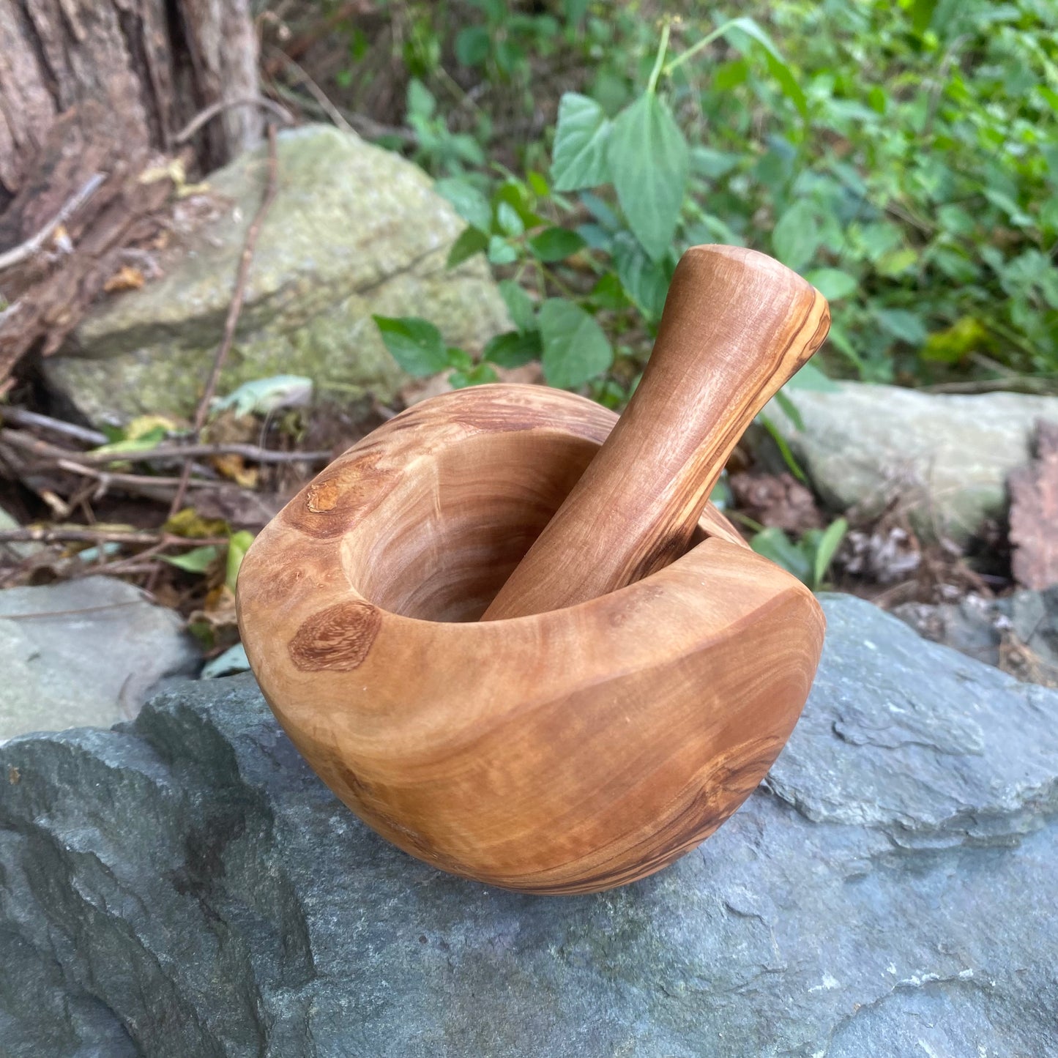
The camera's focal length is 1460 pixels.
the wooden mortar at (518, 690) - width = 4.5 inches
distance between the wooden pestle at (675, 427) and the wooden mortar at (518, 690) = 3.0 inches
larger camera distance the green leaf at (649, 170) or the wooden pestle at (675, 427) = The green leaf
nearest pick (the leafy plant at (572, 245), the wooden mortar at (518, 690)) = The wooden mortar
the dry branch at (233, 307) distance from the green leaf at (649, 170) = 6.4 inches
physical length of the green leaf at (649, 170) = 1.9 inches
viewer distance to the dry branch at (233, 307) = 20.0 inches
